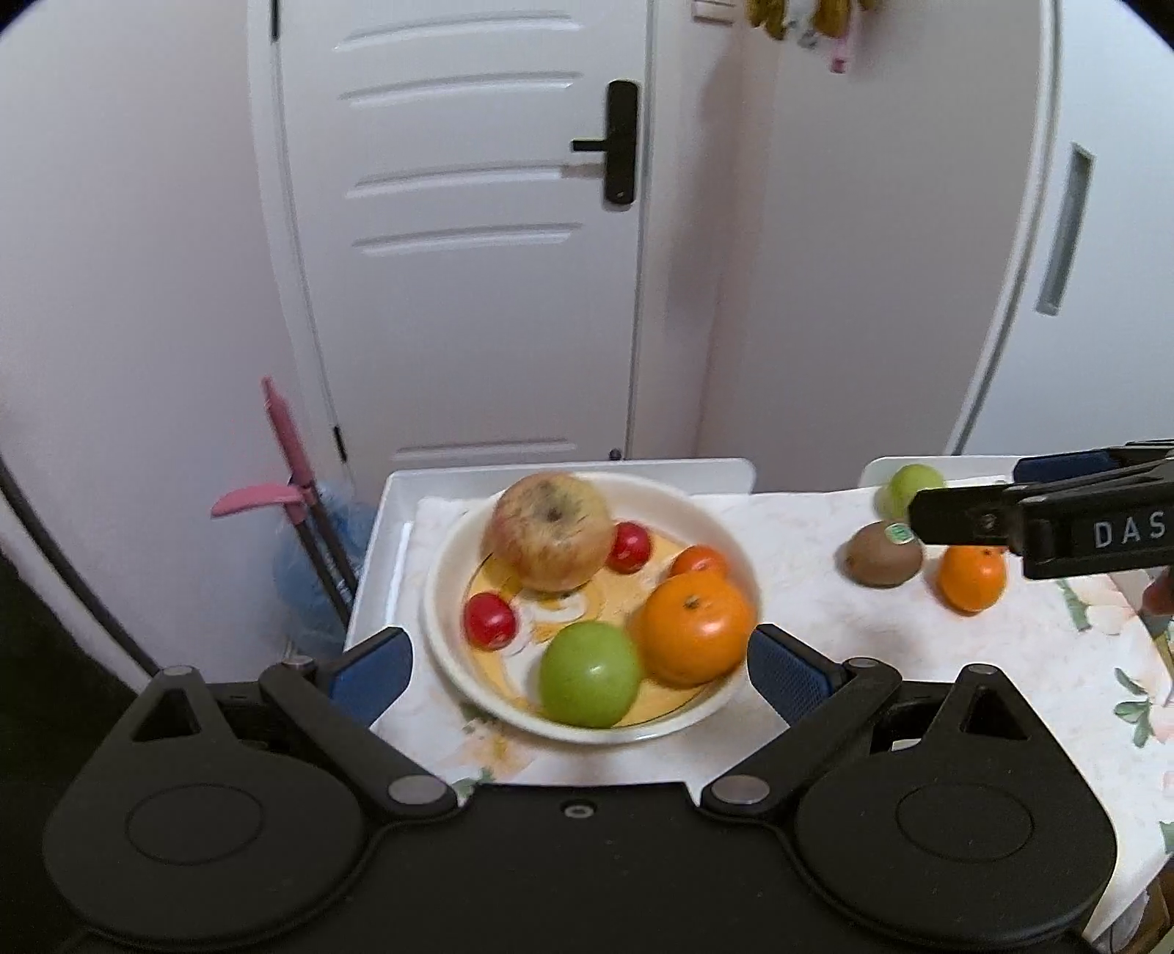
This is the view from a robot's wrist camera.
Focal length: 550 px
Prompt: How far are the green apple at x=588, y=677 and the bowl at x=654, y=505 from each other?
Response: 0.165 m

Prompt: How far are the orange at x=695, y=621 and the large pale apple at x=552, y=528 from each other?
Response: 0.094 m

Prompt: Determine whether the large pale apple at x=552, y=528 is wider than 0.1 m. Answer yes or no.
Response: no

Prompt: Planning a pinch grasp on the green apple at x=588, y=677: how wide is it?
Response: 0.048 m

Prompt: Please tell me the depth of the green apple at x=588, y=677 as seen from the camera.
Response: 0.246 m

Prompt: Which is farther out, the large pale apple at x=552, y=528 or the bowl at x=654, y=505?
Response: the bowl

